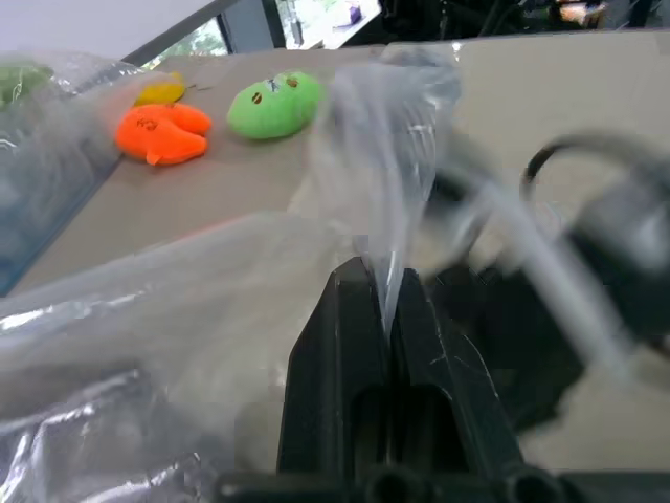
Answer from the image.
Question: How much more distant than point column 628, row 321 is point column 165, row 125?
A) 296 millimeters B) 621 millimeters
Answer: A

Question: Range to point column 316, row 94?
A) 849 millimeters B) 404 millimeters
Answer: B

Question: the camera and point column 273, row 104 less than 200 millimeters apart?
A) No B) Yes
Answer: A

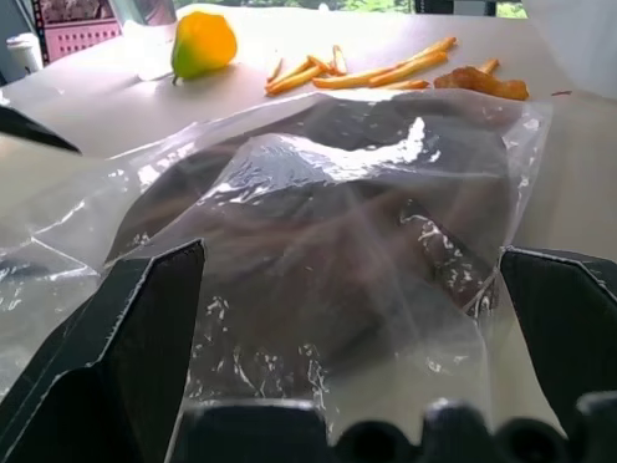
Question: How much more distant than the bagged cap located at column 325, row 224 is point column 176, row 42?
A) 153 millimeters B) 310 millimeters
Answer: B

Question: Range to point column 479, row 88?
A) 561 millimeters B) 945 millimeters C) 332 millimeters D) 1594 millimeters
Answer: C

Question: the camera and point column 138, row 19 less than 200 millimeters apart?
A) No B) Yes
Answer: A

